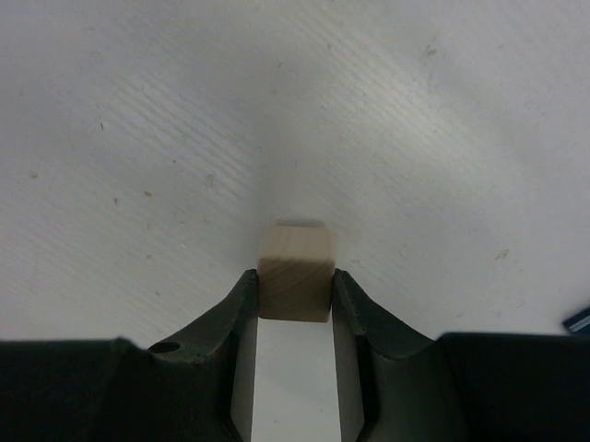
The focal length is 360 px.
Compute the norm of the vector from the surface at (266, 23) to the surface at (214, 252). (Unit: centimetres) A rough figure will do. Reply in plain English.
Around 10 cm.

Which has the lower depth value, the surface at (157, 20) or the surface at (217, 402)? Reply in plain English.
The surface at (217, 402), by the look of it.

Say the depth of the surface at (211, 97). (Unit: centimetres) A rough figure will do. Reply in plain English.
Close to 14 cm.

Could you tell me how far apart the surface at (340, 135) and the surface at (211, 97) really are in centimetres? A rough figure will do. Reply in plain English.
They're about 5 cm apart.

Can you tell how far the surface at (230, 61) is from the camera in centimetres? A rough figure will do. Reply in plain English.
14 cm, roughly.

